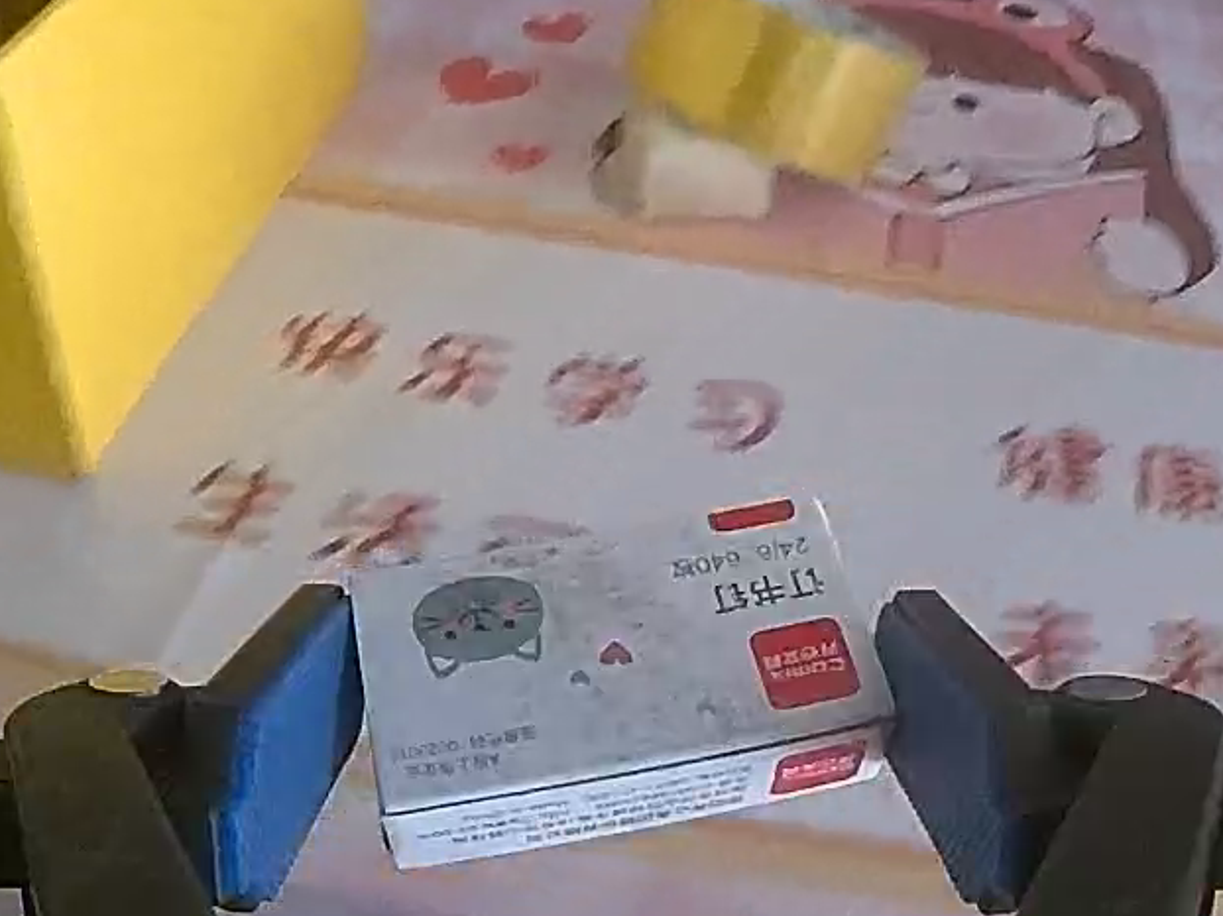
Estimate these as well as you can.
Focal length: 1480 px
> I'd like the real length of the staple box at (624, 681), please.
45 millimeters
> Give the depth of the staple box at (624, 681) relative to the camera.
129 millimeters
